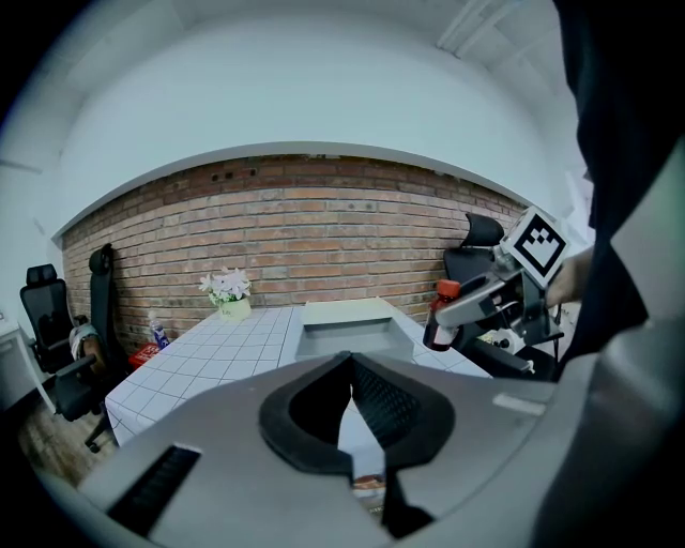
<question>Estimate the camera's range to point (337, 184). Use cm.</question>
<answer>68.3 centimeters.</answer>
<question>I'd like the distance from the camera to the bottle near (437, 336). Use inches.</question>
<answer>8.1 inches.</answer>
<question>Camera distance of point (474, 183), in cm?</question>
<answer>82.7 centimeters.</answer>
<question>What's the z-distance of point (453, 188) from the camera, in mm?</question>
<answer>800 millimeters.</answer>
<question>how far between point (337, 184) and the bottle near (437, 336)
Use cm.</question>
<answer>70.9 centimeters.</answer>
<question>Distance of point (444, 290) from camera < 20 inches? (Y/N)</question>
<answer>Y.</answer>
